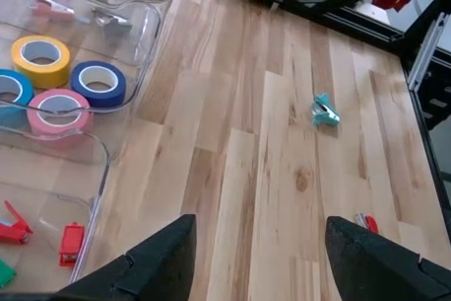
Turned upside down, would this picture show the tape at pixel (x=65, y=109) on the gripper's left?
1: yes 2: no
2
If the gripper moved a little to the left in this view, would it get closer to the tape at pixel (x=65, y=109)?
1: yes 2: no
1
